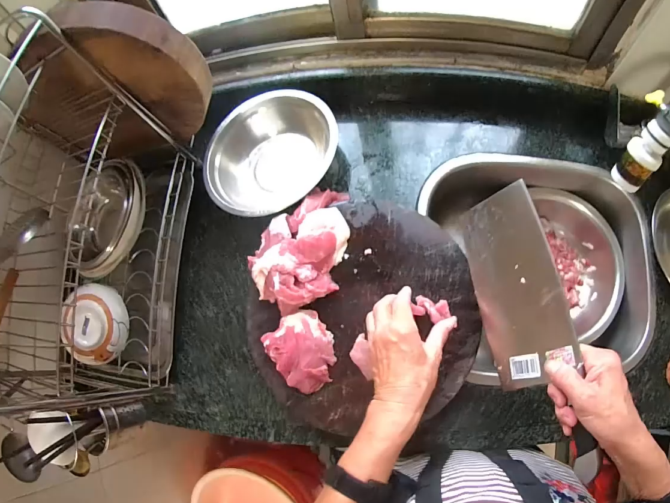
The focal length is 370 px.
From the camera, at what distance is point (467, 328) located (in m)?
0.432

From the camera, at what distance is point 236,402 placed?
0.505 m

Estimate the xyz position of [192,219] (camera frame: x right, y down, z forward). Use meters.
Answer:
(-0.244, -0.058, 0.596)

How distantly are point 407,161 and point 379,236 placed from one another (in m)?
0.143

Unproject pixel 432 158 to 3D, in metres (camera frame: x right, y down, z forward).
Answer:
(0.143, -0.146, 0.541)

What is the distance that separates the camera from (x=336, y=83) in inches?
21.82

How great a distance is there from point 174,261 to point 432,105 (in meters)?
0.472

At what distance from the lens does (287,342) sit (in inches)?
17.54

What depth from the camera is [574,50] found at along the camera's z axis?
42.1cm

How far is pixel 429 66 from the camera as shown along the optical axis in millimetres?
506

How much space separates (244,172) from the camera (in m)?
0.584

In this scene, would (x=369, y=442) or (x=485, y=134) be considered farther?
(x=485, y=134)

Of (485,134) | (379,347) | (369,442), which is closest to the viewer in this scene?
(369,442)

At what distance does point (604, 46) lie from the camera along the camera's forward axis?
1.309 feet

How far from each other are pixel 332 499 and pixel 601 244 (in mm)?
682

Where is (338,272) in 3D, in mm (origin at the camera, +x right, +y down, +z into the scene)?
(5, 28, 483)

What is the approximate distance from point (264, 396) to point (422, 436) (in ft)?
0.758

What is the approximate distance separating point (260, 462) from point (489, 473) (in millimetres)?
832

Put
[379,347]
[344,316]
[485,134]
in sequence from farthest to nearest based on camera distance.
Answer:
[485,134]
[344,316]
[379,347]

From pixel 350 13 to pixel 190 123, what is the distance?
27.4 cm

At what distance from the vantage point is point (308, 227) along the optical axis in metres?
0.474

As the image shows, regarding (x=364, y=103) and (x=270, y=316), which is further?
(x=364, y=103)
